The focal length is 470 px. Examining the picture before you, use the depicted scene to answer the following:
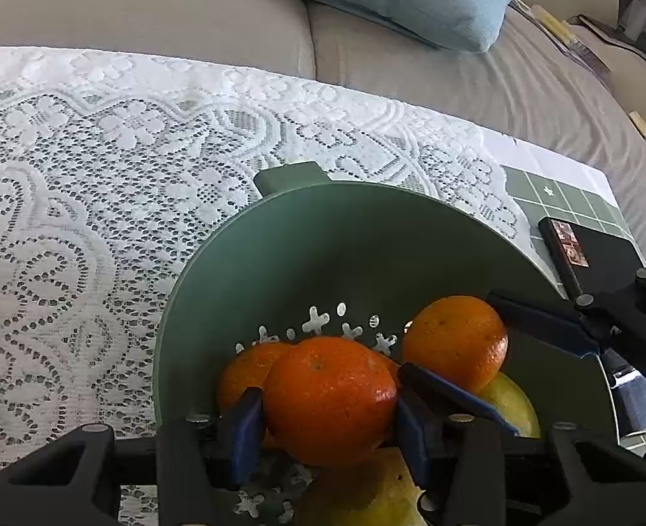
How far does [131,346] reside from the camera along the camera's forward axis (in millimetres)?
219

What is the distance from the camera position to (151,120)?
12.78 inches

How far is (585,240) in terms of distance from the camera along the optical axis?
1.310ft

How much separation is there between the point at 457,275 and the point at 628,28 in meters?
1.500

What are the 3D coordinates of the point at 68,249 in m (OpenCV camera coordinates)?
(-0.143, -0.009, 0.239)

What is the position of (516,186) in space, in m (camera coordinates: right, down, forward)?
(0.189, -0.076, 0.436)

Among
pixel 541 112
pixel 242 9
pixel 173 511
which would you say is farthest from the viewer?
pixel 541 112

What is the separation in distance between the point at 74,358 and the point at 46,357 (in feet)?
0.048

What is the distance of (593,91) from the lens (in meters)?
0.741

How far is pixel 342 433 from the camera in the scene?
4.96 inches

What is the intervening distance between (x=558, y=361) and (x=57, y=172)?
31.5cm

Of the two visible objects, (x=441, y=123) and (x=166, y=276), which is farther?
(x=441, y=123)

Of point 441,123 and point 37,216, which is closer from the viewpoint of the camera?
point 37,216

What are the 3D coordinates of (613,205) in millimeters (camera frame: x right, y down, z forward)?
(365, -77, 516)

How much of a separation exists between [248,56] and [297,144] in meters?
0.163

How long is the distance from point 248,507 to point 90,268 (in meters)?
0.150

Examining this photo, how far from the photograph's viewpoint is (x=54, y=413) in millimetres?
186

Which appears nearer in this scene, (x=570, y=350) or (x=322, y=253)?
(x=570, y=350)

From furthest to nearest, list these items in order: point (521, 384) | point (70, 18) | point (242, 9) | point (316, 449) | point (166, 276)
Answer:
point (242, 9) > point (70, 18) > point (166, 276) > point (521, 384) > point (316, 449)

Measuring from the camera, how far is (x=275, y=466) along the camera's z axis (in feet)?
0.667

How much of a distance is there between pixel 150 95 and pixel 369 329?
0.249 metres

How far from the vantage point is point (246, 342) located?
22.7cm

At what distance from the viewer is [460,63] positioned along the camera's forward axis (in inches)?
22.63
